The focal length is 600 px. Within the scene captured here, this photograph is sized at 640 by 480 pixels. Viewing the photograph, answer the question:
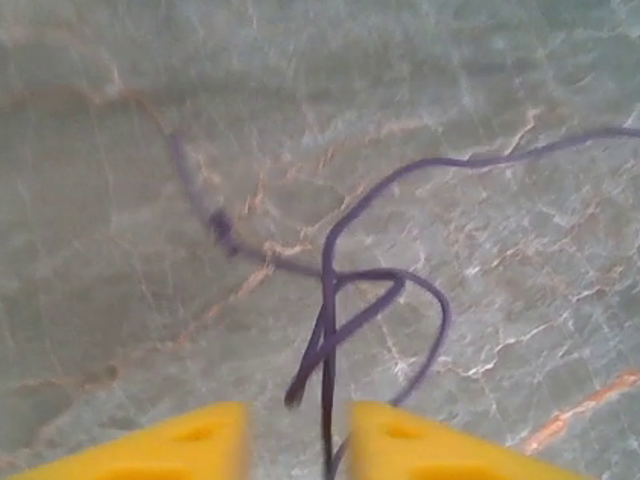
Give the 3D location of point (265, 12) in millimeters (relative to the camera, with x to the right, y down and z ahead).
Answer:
(-17, -72, 185)

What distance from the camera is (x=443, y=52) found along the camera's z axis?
0.666ft

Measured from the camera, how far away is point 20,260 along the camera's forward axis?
15.7 cm

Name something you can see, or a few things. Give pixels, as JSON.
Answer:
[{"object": "black cable", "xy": [329, 366]}]

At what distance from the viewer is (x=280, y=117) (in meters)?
0.183

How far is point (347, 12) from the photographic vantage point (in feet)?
0.636

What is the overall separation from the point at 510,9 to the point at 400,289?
11.0 cm

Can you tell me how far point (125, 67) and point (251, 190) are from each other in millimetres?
52

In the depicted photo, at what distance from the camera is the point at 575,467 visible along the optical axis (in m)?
0.200

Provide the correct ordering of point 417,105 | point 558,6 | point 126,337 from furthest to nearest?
point 558,6 > point 417,105 > point 126,337

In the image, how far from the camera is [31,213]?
0.522 ft

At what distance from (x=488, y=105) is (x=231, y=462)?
167mm

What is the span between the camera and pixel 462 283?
0.641ft

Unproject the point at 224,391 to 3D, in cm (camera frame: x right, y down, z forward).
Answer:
(-2.7, 4.2, 17.0)

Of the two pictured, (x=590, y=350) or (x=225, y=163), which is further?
(x=590, y=350)

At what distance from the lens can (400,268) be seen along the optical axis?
190 millimetres

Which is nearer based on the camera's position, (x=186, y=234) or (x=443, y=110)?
(x=186, y=234)

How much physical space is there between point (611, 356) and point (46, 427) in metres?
0.179
